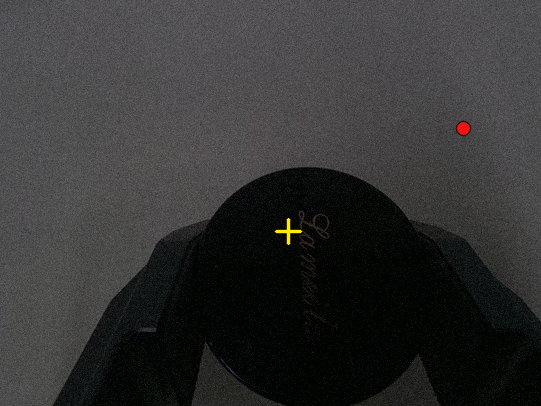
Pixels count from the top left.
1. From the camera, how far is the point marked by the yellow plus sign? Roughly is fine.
3 in
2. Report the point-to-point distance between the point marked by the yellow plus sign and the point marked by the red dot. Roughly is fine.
3 in
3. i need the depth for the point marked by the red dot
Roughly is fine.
5 in
